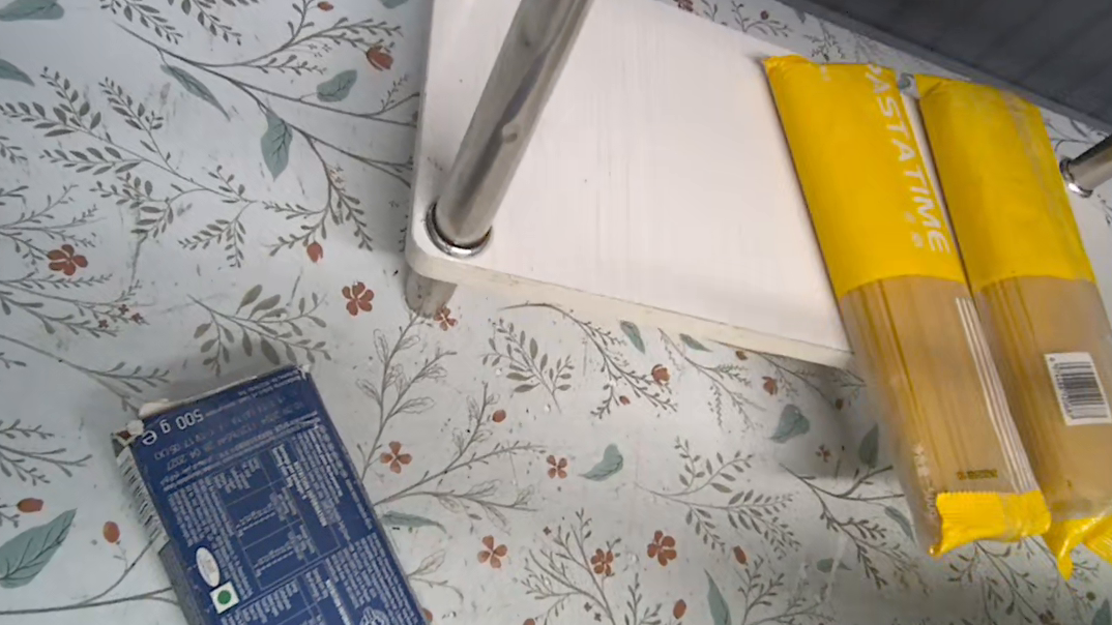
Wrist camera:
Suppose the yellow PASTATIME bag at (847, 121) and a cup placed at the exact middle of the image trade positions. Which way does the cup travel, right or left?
Right.

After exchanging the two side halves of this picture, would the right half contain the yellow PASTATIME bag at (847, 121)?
No.

